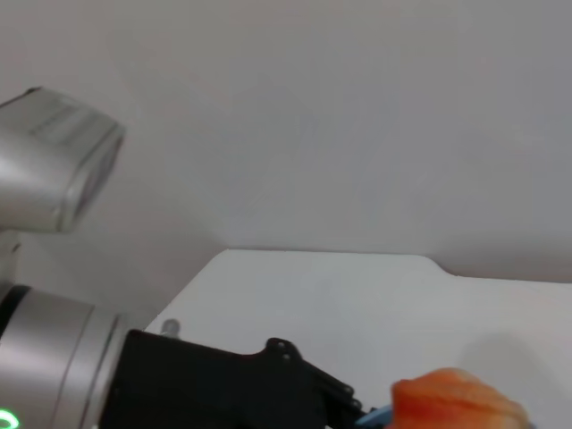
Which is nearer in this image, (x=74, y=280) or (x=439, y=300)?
(x=439, y=300)

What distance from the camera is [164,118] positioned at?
622 millimetres

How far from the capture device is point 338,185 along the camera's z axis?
1.789 feet

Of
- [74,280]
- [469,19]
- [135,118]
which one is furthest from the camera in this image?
[74,280]

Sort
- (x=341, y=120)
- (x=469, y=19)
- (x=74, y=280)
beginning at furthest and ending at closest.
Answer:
(x=74, y=280), (x=341, y=120), (x=469, y=19)

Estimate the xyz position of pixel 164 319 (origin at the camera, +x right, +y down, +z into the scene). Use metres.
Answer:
(-0.174, 0.141, 0.740)

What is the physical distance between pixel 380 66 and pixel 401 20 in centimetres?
4.4

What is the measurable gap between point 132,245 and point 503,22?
72.3 centimetres

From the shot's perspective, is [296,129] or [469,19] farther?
[296,129]

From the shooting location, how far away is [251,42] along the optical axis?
1.545 feet

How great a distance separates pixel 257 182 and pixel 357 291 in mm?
169

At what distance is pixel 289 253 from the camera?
0.690 metres

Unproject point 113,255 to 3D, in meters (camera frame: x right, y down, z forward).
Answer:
(-0.325, 0.072, 0.987)

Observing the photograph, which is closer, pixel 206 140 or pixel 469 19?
pixel 469 19

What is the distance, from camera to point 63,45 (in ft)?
2.050

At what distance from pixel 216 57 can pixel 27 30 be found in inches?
11.14

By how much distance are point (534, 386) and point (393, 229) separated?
0.692 feet

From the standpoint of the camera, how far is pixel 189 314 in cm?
71.6

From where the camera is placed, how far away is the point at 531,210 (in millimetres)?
438

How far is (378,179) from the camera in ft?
1.667

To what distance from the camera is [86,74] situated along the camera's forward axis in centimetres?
64.2

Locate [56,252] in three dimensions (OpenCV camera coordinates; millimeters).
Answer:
(-469, 73, 1089)

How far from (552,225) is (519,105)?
0.114 m
